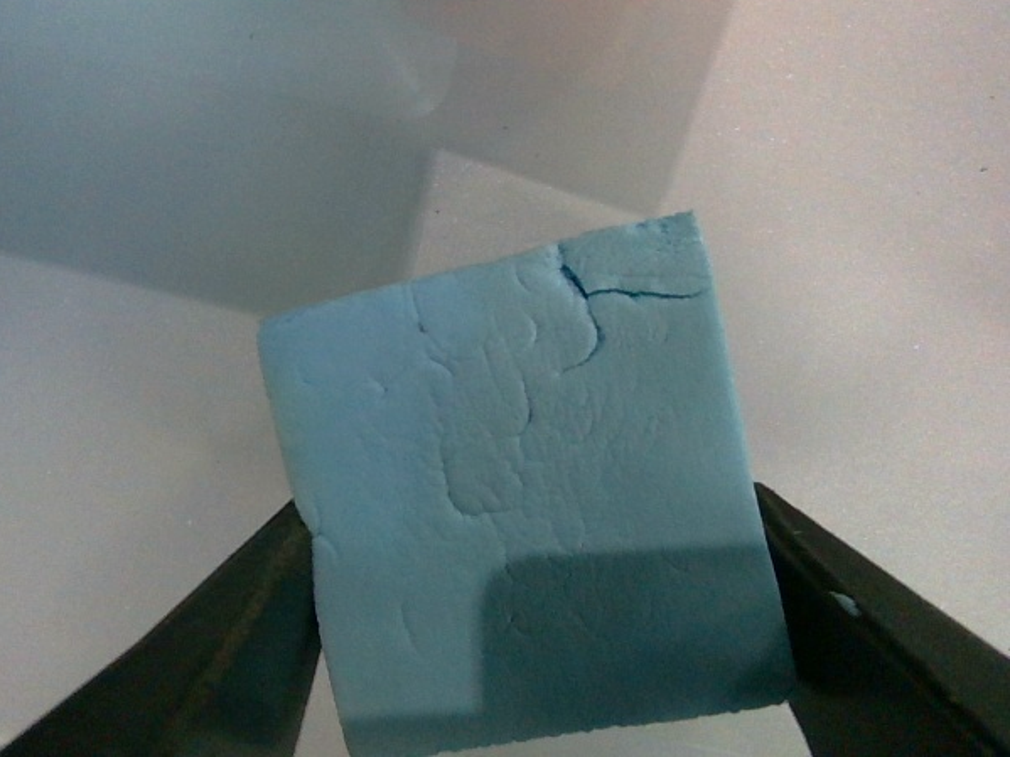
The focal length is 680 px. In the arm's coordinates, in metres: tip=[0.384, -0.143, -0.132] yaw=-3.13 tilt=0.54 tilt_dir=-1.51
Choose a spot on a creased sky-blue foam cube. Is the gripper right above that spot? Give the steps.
Creased sky-blue foam cube: at (521, 454)
Where the gripper would land: (528, 503)
Offset right in the image ≈ -0.002 m
Offset up in the image ≈ 0.009 m
Image right, in the arm's axes = (cos(yaw), sin(yaw)) = (cos(-3.13), sin(-3.13)) = (-1.000, -0.012)
Image up, in the arm's axes = (-sin(yaw), cos(yaw)) = (0.012, -1.000)
Move = offset right × image right + offset up × image up = -0.002 × (-1.000, -0.012) + 0.009 × (0.012, -1.000) = (0.002, -0.009) m
New position = tip + move = (0.384, -0.143) + (0.002, -0.009) = (0.386, -0.152) m
Distance to move = √(0.002² + (-0.009)²) = 0.009 m
Lined up (within 0.02 m)? 0.009 < 0.02, so yes
